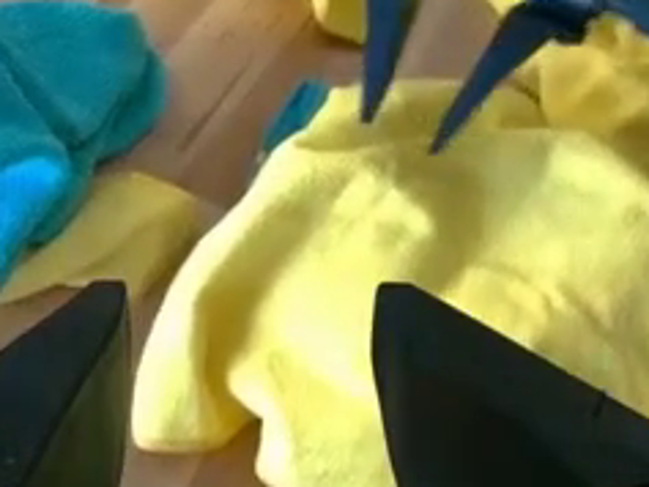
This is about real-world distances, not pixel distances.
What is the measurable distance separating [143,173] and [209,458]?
162mm

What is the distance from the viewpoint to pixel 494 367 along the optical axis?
0.09 m

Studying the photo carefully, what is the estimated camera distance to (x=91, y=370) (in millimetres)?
79

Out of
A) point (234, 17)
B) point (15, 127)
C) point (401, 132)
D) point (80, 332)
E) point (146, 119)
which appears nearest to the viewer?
point (80, 332)

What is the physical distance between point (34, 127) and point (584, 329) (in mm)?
243

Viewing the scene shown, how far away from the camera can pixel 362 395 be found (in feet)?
1.17

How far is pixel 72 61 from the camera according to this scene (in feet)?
1.46

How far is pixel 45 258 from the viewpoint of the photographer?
391 millimetres

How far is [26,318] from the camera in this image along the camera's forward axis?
0.40 m

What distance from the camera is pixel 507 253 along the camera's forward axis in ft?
1.30

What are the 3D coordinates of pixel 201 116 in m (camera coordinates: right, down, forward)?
(-0.072, -0.074, 0.506)

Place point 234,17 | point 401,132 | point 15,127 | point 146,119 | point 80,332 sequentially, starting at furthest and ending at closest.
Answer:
point 234,17
point 146,119
point 401,132
point 15,127
point 80,332

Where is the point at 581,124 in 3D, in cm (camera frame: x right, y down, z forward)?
(14.5, -7.0, 53.5)

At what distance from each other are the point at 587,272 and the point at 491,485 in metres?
0.32

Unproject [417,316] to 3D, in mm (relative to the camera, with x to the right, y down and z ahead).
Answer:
(9, 8, 97)

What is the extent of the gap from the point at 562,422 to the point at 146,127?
43.1cm

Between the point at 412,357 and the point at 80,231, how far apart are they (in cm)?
33.7

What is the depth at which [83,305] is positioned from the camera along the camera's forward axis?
0.10 m

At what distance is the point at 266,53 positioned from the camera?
553 millimetres

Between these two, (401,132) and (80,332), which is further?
(401,132)

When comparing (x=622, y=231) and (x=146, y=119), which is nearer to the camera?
(x=622, y=231)

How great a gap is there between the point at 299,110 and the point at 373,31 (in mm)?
137
